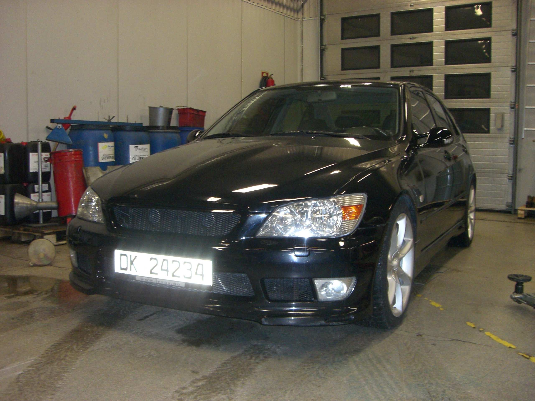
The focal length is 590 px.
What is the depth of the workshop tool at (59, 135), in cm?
510.0
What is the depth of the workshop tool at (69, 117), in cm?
581.2
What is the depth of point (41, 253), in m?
4.197
